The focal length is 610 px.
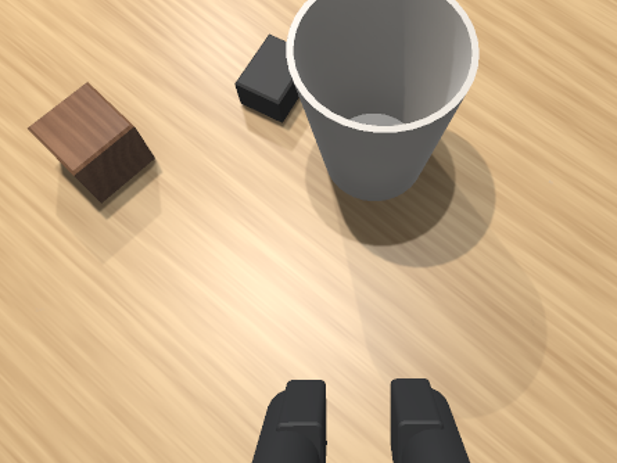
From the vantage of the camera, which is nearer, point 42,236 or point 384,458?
point 384,458

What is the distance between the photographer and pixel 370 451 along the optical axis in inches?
11.47

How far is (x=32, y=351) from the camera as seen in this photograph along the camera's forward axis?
1.049ft

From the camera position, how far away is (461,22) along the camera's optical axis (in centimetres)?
25.8

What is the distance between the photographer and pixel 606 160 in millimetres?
336

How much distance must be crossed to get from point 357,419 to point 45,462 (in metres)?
0.151

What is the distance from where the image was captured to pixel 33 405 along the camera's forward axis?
310mm

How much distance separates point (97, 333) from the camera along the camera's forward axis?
321mm

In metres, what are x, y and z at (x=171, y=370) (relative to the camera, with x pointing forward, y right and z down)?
(0.312, -0.069, 0.070)

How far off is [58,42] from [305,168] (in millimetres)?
176

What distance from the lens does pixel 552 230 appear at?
12.73 inches

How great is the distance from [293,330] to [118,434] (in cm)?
9.7

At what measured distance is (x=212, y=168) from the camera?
0.349 meters

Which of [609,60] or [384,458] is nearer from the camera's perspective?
[384,458]

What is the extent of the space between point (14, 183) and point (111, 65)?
9.0cm

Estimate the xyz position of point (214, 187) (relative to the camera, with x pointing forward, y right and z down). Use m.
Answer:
(0.345, -0.052, -0.024)
